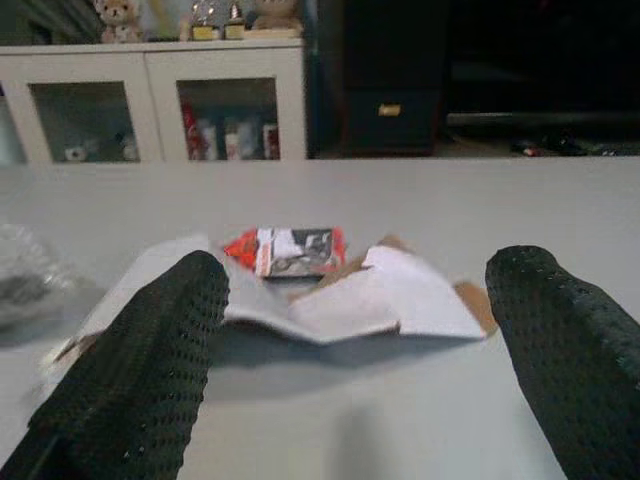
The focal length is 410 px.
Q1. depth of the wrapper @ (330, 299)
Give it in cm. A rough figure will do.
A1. The camera is 23 cm from the wrapper @ (330, 299).

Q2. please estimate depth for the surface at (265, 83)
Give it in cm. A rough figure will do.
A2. Depth: 94 cm.

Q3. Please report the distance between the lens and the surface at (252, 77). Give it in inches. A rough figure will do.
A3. 36 in or so.

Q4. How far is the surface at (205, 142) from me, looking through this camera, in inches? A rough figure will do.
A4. About 42 in.

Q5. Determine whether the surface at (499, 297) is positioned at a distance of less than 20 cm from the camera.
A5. yes

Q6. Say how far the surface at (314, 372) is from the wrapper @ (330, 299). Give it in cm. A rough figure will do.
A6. Around 4 cm.

